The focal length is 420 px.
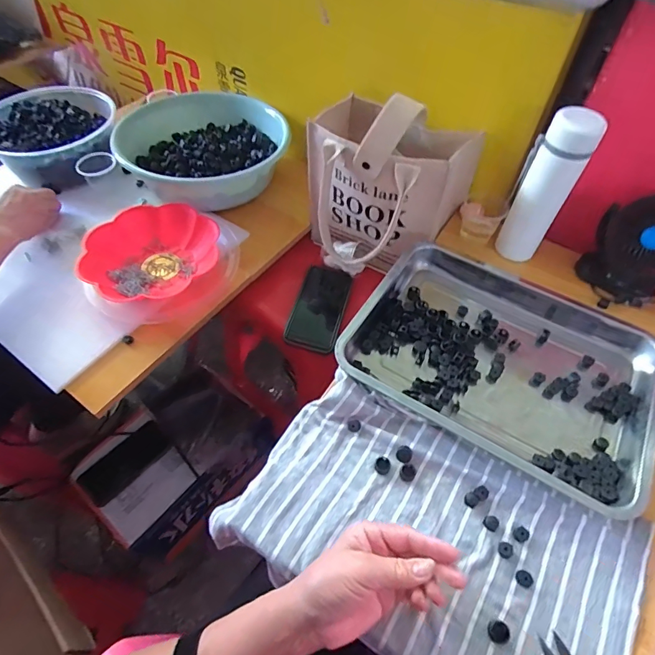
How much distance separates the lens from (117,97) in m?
1.126

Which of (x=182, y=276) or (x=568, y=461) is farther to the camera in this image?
(x=182, y=276)

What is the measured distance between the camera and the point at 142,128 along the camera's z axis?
2.537 ft

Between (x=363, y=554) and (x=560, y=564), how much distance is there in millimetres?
207

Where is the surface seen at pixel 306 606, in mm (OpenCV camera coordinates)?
(-16, 217, 325)

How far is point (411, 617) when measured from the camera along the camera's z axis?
0.373 m

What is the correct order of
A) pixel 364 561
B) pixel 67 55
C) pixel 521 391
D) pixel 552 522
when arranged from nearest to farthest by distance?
pixel 364 561 < pixel 552 522 < pixel 521 391 < pixel 67 55

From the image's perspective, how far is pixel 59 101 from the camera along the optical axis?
0.807 metres

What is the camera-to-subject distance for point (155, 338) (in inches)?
23.37

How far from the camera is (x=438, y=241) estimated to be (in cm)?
67.3

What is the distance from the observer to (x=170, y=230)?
679 mm

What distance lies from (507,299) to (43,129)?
865mm

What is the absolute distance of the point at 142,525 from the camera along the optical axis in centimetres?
72.2

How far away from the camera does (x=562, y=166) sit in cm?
51.5

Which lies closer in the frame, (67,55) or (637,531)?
(637,531)

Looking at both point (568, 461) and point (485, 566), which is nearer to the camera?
point (485, 566)

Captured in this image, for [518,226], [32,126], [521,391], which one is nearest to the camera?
[521,391]

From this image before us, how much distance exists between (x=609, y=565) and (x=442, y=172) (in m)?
0.474

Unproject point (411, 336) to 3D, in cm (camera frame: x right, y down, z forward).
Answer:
(10.9, 1.2, 54.1)

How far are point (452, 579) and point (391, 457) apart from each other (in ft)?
0.441

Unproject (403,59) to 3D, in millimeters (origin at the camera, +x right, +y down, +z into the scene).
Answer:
(129, -454, 709)

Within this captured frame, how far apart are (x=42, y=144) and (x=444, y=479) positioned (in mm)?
847

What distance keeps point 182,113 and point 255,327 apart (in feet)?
1.541
